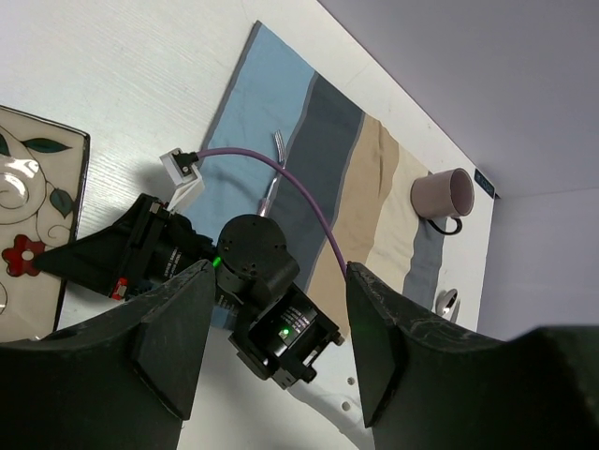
Operator: Find the real distance, not the image one, between the plate at x=19, y=235 and the point at x=189, y=333. Give it in centimetres. A rough figure will do.
Robot: 31
Operator: Which sits in front relative to the camera, the point at x=241, y=307 or the point at x=212, y=160?
Robot: point at x=241, y=307
Operator: What depth does the camera see the plate at x=19, y=235 at (centimetres)? A rough figure will do.
Robot: 33
